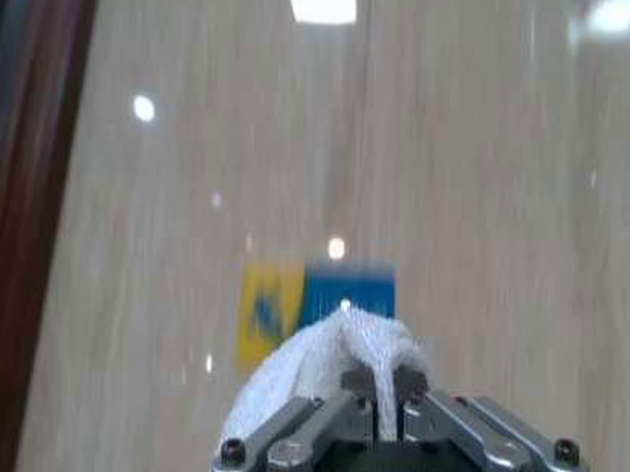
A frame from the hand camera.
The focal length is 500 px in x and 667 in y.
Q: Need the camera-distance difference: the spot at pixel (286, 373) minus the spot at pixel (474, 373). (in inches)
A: -6
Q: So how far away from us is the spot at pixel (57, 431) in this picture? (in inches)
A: 16
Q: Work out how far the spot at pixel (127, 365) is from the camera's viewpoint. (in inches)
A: 16
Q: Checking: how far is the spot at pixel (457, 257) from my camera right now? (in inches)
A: 15
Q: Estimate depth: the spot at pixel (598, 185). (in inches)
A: 15
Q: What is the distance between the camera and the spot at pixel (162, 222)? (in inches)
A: 17
